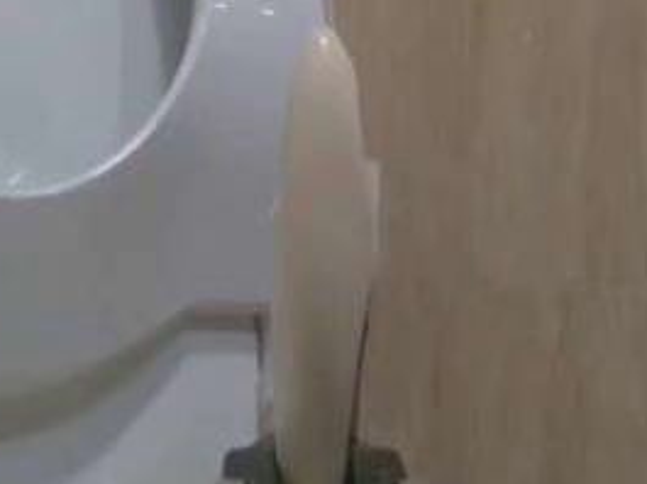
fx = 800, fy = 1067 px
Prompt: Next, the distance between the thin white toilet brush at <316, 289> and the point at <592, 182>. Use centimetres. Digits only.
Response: 54.9

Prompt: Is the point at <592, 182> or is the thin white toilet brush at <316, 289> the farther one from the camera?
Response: point at <592, 182>

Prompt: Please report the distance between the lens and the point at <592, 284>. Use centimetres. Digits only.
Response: 66.8

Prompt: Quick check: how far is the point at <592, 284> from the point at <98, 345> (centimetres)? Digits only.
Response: 43.7

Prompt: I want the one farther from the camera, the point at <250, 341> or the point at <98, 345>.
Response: point at <250, 341>

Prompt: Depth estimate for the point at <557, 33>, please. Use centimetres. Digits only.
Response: 70.1

